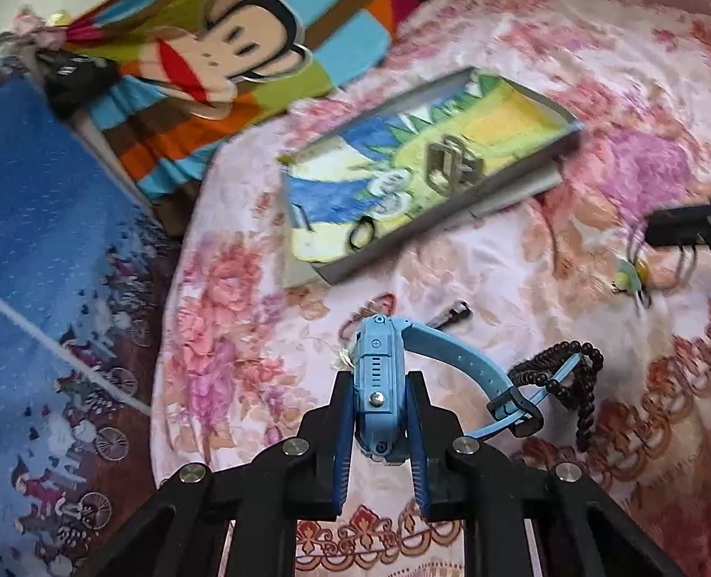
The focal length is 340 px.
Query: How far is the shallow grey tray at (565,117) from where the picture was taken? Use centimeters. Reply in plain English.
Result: 31.0 centimetres or so.
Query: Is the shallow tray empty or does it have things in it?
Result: The tray has a few small items in it.
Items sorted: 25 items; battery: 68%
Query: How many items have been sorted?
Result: 25 items
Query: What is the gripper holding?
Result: A light blue watch
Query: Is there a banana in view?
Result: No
